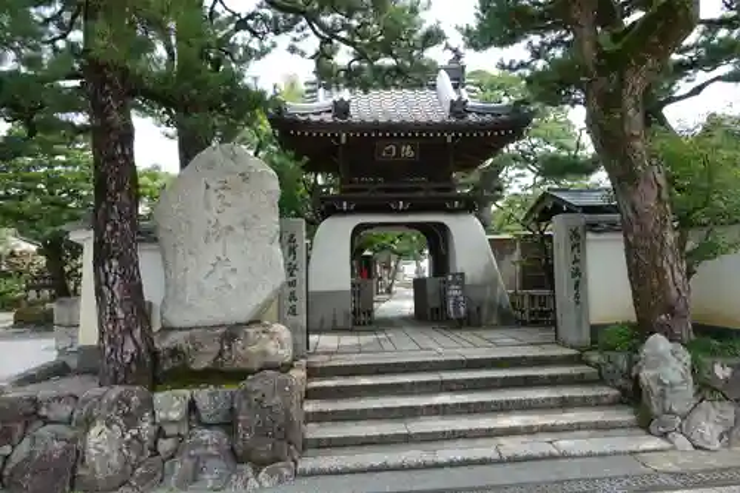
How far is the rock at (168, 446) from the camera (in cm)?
487.1
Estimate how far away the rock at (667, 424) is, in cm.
546.9
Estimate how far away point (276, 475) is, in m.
4.738
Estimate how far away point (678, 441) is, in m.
5.311
